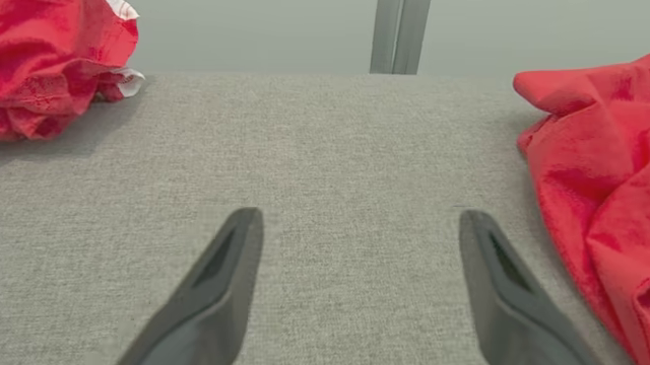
Q: Along the viewing direction, how far away is pixel column 61, row 103? Tell me briefly.
A: Pixel column 61, row 103 sits about 26.6 cm away.
Q: Distance from camera: which is greater, pixel column 66, row 224 or pixel column 594, row 15? Tell me briefly.
A: Pixel column 594, row 15, it's more distant.
Q: Can you measure pixel column 61, row 103 to pixel column 66, row 224? Tell me briefly.
A: Straight line: 6.8 cm.
Q: Report the depth value at pixel column 605, row 29. Tell me briefly.
A: Roughly 74.2 cm.
Q: Distance of pixel column 114, row 257 from the lens? Tell me briefly.
A: Approximately 22.5 cm.
Q: Give me the depth of pixel column 601, row 272. Tell me briefly.
A: 20.4 cm.
Q: Find the depth of pixel column 155, row 265. Tell me briefly.
A: Around 22.1 cm.
Q: Determine the distance from pixel column 594, row 15 to pixel column 114, row 257. Tell me briefly.
A: It's about 76.2 cm.
